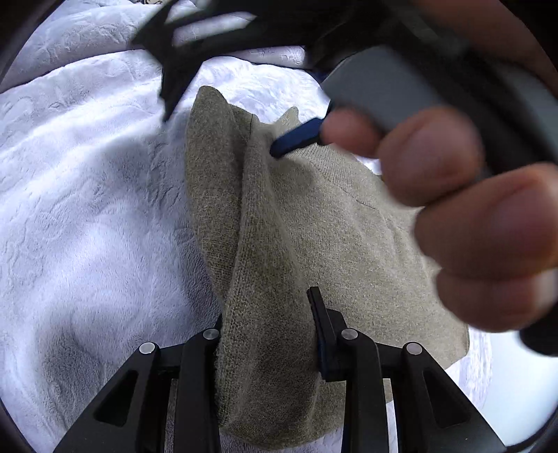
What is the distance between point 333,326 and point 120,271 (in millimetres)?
100

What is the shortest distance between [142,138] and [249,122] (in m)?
0.09

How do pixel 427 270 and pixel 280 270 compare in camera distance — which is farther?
pixel 427 270

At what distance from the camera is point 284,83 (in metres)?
0.28

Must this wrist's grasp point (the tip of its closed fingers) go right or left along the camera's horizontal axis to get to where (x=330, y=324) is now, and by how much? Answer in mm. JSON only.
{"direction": "right", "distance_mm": 21}

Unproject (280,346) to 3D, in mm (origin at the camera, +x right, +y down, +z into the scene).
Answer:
(0, 44, 80)

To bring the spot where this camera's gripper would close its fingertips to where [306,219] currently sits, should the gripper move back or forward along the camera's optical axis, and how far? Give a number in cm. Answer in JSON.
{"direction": "forward", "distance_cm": 2.5}

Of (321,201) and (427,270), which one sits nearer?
(321,201)

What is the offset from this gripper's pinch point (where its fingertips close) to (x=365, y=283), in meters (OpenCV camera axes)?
(0.067, 0.001, 0.027)

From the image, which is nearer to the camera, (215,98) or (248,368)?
(248,368)

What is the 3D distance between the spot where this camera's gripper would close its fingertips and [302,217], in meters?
0.06

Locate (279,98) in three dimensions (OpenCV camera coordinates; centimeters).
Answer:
(-0.1, -18.4, 24.2)

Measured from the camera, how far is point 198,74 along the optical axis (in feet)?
0.59

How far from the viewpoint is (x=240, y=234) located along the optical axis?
101 millimetres

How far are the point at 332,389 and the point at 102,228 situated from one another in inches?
5.90

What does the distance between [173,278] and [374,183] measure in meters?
0.27

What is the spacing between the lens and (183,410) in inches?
1.56

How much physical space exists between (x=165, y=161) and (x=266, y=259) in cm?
9.0

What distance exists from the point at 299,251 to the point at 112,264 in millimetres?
109

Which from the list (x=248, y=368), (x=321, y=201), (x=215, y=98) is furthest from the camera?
(x=321, y=201)

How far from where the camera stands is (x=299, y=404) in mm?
73

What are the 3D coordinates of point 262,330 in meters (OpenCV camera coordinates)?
(-0.007, 0.037, 0.081)

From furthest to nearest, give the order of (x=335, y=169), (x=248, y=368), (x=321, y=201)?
(x=335, y=169), (x=321, y=201), (x=248, y=368)

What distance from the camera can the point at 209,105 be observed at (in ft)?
0.41

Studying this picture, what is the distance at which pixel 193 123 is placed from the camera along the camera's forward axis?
4.53 inches

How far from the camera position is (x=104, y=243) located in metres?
0.08

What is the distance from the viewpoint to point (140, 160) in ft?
0.34
